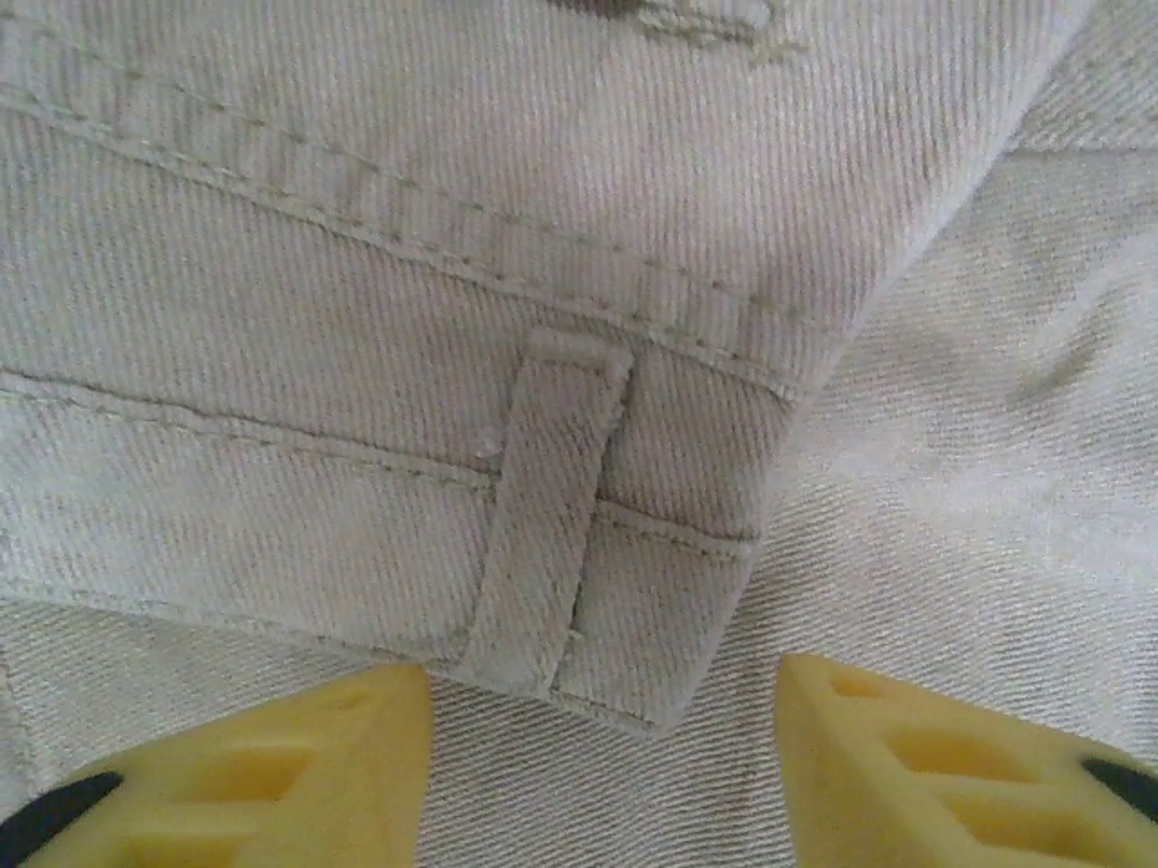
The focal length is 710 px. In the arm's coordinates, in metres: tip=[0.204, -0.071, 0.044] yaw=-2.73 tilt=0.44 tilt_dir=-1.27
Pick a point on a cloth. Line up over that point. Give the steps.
Cloth: pixel (943, 525)
Where the gripper would land: (591, 645)
Error right in the image ~ 0.066 m
Error up in the image ~ 0.016 m
Image right, in the arm's axes = (cos(yaw), sin(yaw)) = (cos(-2.73), sin(-2.73)) = (-0.916, -0.400)
Image up, in the arm's axes = (-sin(yaw), cos(yaw)) = (0.400, -0.916)
Move = error right * image right + error up * image up = 0.066 * (-0.916, -0.400) + 0.016 * (0.400, -0.916) = (-0.054, -0.041) m
Target = tip + move = (0.204, -0.071) + (-0.054, -0.041) = (0.150, -0.112) m
Distance to move = sqrt((-0.054)**2 + (-0.041)**2) = 0.068 m
Already lined up (within 0.02 m)? 0.068 >= 0.02, so no
